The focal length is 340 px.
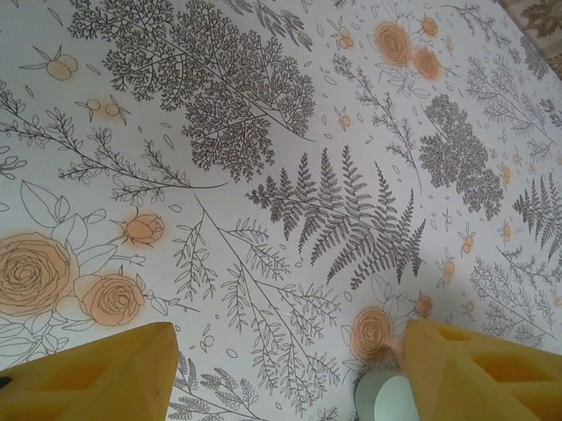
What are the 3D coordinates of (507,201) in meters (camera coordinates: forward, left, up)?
(0.345, -0.228, 0.010)

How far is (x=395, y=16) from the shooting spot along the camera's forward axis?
29.5 cm

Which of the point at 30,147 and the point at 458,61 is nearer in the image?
the point at 30,147

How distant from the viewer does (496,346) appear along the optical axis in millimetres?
71

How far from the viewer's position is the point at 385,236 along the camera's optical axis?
0.873ft

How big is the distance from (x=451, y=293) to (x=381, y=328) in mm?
83

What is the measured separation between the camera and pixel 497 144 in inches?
13.62

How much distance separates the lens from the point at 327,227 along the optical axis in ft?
0.793

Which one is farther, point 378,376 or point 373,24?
point 373,24

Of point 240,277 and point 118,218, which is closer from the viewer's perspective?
point 118,218

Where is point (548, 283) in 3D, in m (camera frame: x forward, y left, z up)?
(0.364, -0.284, -0.078)

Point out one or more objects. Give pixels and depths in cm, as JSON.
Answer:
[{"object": "flowery tabletop", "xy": [263, 132], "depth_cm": 22.7}]

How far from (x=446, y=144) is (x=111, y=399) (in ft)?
1.050

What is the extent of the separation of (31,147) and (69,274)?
65 millimetres

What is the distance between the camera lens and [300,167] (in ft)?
0.777

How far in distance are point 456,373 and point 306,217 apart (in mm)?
172

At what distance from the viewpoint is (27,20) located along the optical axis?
17.2 cm

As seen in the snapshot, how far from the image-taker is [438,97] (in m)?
0.311
